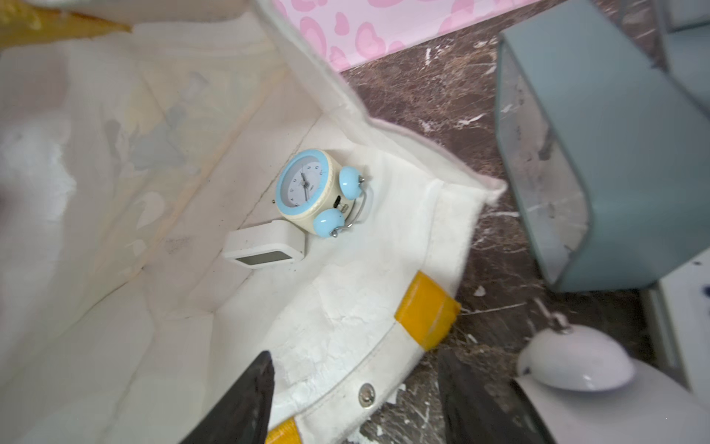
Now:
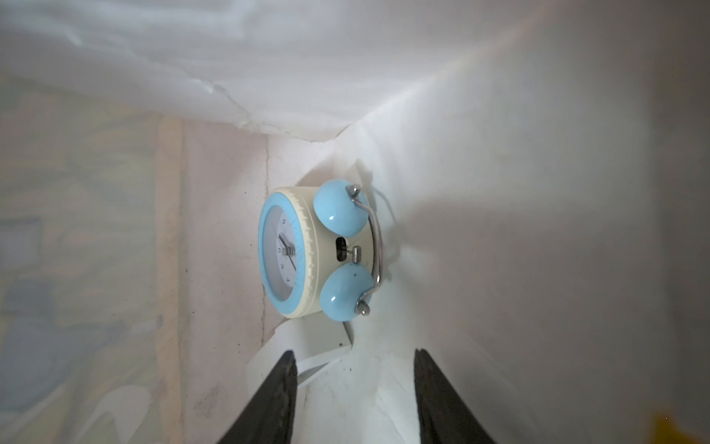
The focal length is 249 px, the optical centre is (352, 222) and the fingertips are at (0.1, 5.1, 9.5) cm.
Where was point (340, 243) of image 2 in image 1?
[338, 199]
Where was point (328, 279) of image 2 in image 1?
[324, 211]
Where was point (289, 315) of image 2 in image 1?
[289, 217]
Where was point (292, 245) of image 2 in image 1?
[308, 183]
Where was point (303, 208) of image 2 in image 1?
[332, 169]
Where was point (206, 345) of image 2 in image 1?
[198, 204]
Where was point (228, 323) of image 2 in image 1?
[224, 202]
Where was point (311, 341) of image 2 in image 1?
[290, 238]
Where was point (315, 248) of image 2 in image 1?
[328, 192]
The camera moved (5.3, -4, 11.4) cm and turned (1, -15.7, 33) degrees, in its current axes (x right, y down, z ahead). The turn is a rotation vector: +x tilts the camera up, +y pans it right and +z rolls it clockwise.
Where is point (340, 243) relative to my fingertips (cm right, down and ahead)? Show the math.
In image 1: (338, 199)
Lens distortion: small
Corrected for the turn = (338, 199) rotated by (-1, 15.7, -33) degrees = (394, 195)
Disparity in x = 394 - 340 = 54 px
Pixels from centre = 394 - 352 = 42 px
Depth = (focal length * move right - pixels from centre * move ahead) / disparity = (249 * 5.3 - 42 * 11.4) / 54 = (1319.7 - 478.8) / 54 = 840.9 / 54 = 15.6 cm
Right of the camera = (x - centre x) * depth / focal length = (340 - 352) * 15.6 / 249 = -0.8 cm
Down from the camera = (y - centre y) * depth / focal length = (243 - 222) * 15.6 / 249 = 1.3 cm
Offset = (right, down, depth) - fingertips = (-0.8, 1.3, 15.6) - (0.1, 5.1, 9.5) = (-0.9, -3.8, 6.1) cm
Would the fingertips close on that exact spot? no
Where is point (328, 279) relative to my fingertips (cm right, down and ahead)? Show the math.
In image 1: (324, 211)
Lens distortion: small
Corrected for the turn = (324, 211) rotated by (-1, 15.7, -33) degrees = (389, 213)
Disparity in y = 213 - 279 = -66 px
Pixels from centre = 213 - 222 = -9 px
Depth = (focal length * move down - pixels from centre * move ahead) / disparity = (249 * (-4) - (-9) * 11.4) / (-66) = (-996 - (-102.6)) / (-66) = -893.4 / (-66) = 13.5 cm
Right of the camera ~ -1.3 cm
Down from the camera ~ 2.9 cm
Offset = (right, down, depth) - fingertips = (-1.3, 2.9, 13.5) - (0.1, 5.1, 9.5) = (-1.4, -2.2, 4.0) cm
Would the fingertips close on that exact spot? no
